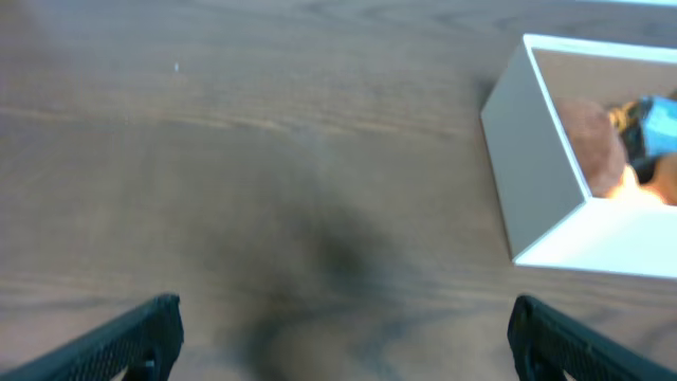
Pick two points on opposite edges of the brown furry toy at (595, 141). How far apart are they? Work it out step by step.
True size: about 7.9 cm
Edges: (578, 99), (615, 187)
Apparent size = sqrt((615 - 578)^2 + (187 - 99)^2) = 95 px
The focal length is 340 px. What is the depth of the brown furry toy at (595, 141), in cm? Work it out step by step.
Distance = focal length * true size / apparent size = 340 * 7.9 / 95 = 28.3 cm
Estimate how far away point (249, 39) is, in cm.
45.2
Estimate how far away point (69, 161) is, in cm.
32.7
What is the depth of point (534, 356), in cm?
8.6
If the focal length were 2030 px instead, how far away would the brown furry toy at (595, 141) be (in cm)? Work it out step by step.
Distance = focal length * true size / apparent size = 2030 * 7.9 / 95 = 168.8 cm
